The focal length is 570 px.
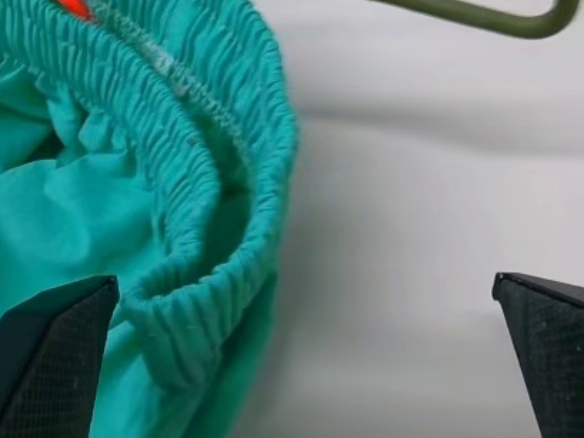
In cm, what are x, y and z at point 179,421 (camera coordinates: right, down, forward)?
(-2.1, 3.7, 10.1)

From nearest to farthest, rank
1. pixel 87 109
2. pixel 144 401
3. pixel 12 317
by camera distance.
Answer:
pixel 12 317 < pixel 144 401 < pixel 87 109

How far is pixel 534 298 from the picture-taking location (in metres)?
0.094

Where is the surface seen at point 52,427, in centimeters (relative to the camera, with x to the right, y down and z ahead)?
(-3.1, 2.7, 7.0)

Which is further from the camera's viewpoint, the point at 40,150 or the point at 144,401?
the point at 40,150

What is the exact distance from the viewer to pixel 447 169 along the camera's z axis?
5.50 inches

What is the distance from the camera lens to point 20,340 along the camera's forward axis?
2.69 inches

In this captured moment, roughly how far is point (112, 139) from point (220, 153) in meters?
0.033

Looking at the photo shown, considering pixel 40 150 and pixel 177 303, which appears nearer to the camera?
pixel 177 303

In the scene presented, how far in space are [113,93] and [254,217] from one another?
61 mm

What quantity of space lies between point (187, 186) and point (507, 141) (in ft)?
0.258

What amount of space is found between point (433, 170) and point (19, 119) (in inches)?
4.16

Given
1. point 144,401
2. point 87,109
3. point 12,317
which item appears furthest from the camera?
point 87,109

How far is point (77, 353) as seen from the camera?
0.079 m

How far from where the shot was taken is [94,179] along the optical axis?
0.442 ft

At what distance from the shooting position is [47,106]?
5.51 inches

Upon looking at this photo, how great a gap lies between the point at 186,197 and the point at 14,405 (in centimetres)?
6.0

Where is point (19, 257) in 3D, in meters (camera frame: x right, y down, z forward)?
(-0.065, 0.009, 0.130)

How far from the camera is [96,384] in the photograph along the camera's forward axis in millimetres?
86

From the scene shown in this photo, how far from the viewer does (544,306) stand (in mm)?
91

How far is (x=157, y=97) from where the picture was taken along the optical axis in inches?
4.88
